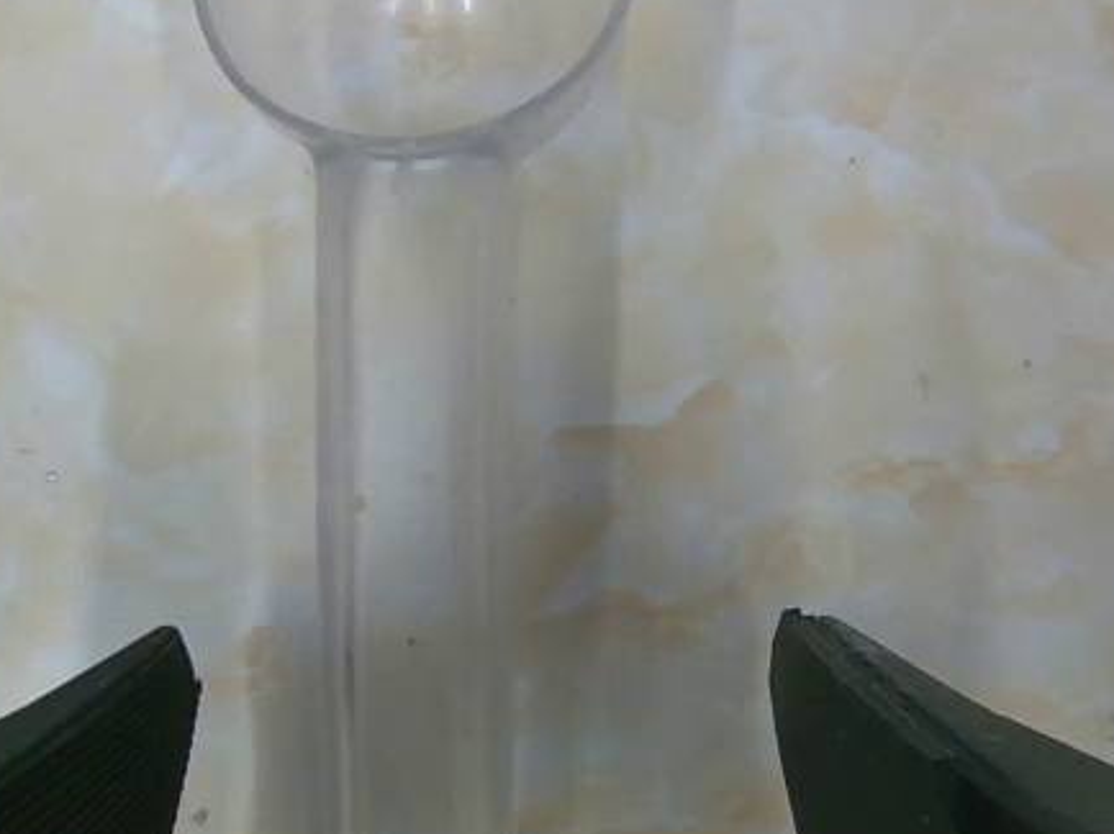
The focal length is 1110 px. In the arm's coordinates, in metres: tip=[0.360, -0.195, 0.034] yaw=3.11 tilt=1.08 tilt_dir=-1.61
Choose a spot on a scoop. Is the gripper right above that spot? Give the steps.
Scoop: at (411, 8)
Where the gripper would land: (494, 657)
Offset right in the picture ~ -0.014 m
Offset up in the picture ~ 0.107 m
Picture right, in the arm's axes = (cos(yaw), sin(yaw)) = (cos(3.11), sin(3.11)) = (-1.000, 0.032)
Picture up, in the arm's axes = (-sin(yaw), cos(yaw)) = (-0.032, -1.000)
Move = offset right * picture right + offset up * picture up = -0.014 * (-1.000, 0.032) + 0.107 * (-0.032, -1.000) = (0.011, -0.107) m
Goal = tip + move = (0.360, -0.195) + (0.011, -0.107) = (0.371, -0.302) m
Distance to move = sqrt(0.011**2 + (-0.107)**2) = 0.108 m
Lined up (within 0.02 m)? 0.108 >= 0.02, so no
